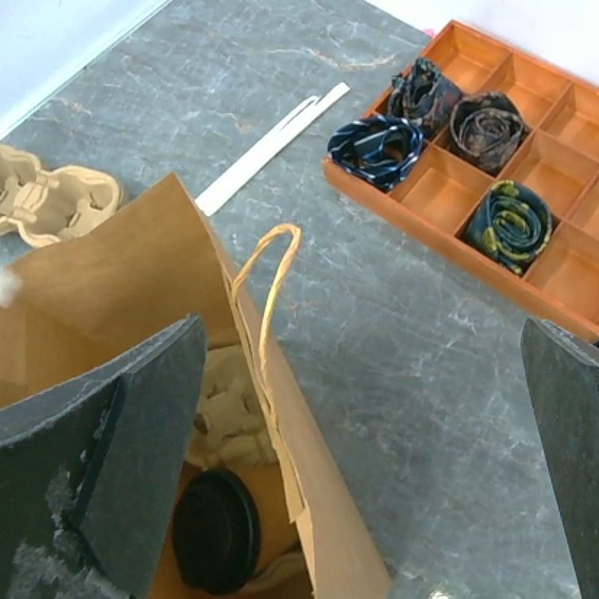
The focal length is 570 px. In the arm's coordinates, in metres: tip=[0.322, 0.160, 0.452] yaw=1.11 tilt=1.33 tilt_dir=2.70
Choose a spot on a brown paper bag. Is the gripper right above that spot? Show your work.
Brown paper bag: pixel (100, 290)
Spot straight below the gripper: (397, 481)
Error right in the image ≈ -0.189 m
Error up in the image ≈ 0.098 m
Image right, in the arm's axes = (cos(yaw), sin(yaw)) = (cos(1.11), sin(1.11)) = (0.445, 0.896)
Image up, in the arm's axes = (-sin(yaw), cos(yaw)) = (-0.896, 0.445)
Move = error right × image right + error up × image up = -0.189 × (0.445, 0.896) + 0.098 × (-0.896, 0.445) = (-0.172, -0.126) m
New position = tip + move = (0.322, 0.160) + (-0.172, -0.126) = (0.150, 0.034) m
Distance to move = √((-0.172)² + (-0.126)²) = 0.213 m
Lined up (within 0.02 m)? 0.213 ≥ 0.02, so no
